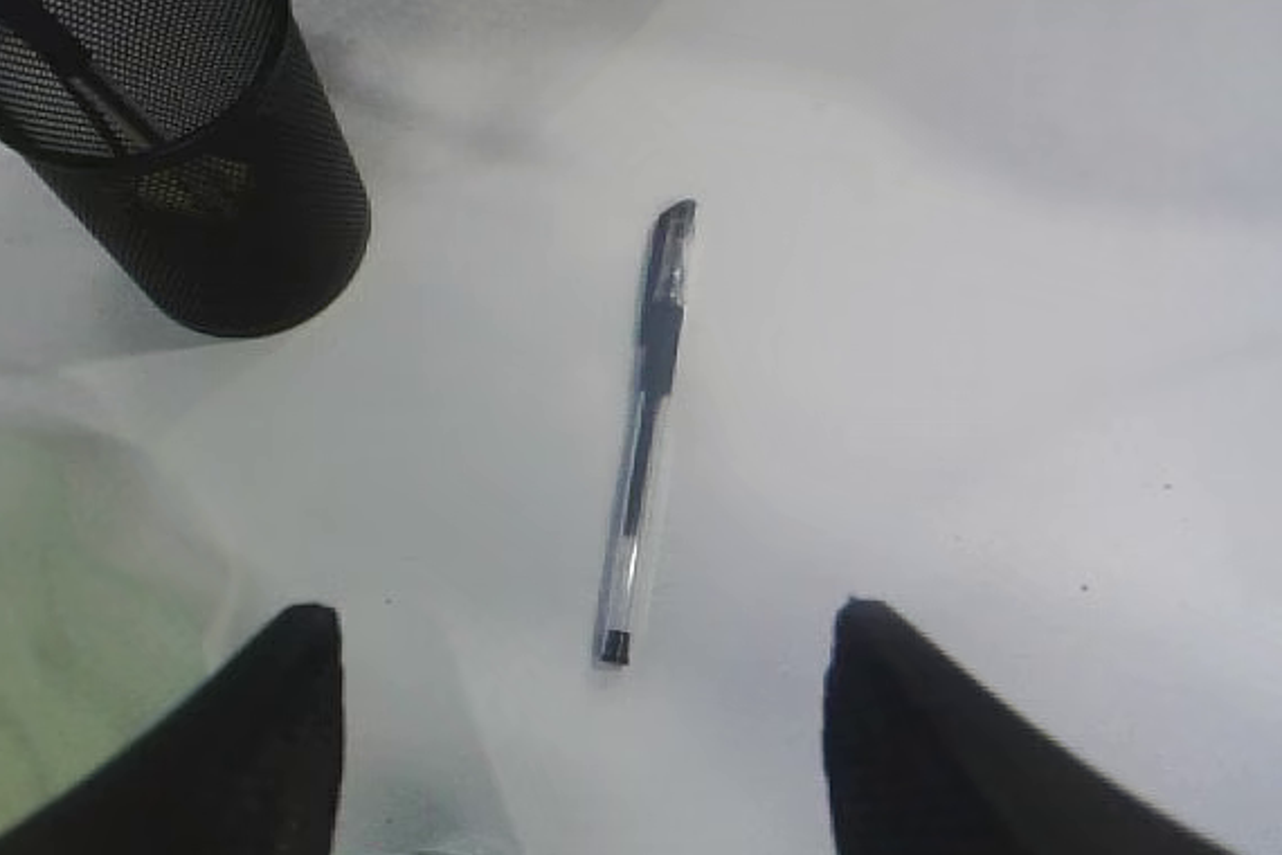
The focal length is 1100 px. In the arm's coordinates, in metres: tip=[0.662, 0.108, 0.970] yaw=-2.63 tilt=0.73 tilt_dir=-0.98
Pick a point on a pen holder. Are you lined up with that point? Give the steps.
Pen holder: at (169, 113)
Spot straight below the gripper: (629, 763)
Error right in the image ≈ -0.141 m
Error up in the image ≈ 0.193 m
Image right, in the arm's axes = (cos(yaw), sin(yaw)) = (cos(-2.63), sin(-2.63)) = (-0.872, -0.490)
Image up, in the arm's axes = (-sin(yaw), cos(yaw)) = (0.490, -0.872)
Move = error right × image right + error up × image up = -0.141 × (-0.872, -0.490) + 0.193 × (0.490, -0.872) = (0.218, -0.099) m
New position = tip + move = (0.662, 0.108) + (0.218, -0.099) = (0.880, 0.009) m
Distance to move = √(0.218² + (-0.099)²) = 0.239 m
Lined up (within 0.02 m)? 0.239 ≥ 0.02, so no
